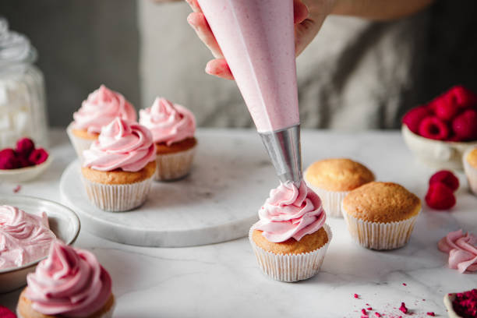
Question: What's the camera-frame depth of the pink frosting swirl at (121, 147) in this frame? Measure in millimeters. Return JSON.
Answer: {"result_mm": 704}

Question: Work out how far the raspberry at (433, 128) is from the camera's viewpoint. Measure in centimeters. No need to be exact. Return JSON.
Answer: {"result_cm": 79}

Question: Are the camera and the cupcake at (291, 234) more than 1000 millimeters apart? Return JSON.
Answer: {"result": false}

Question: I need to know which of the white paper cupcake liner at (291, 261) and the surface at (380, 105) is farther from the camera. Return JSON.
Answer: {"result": "surface at (380, 105)"}

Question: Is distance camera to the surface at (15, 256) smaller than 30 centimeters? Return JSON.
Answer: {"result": false}

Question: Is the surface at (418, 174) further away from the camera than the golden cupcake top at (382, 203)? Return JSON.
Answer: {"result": true}

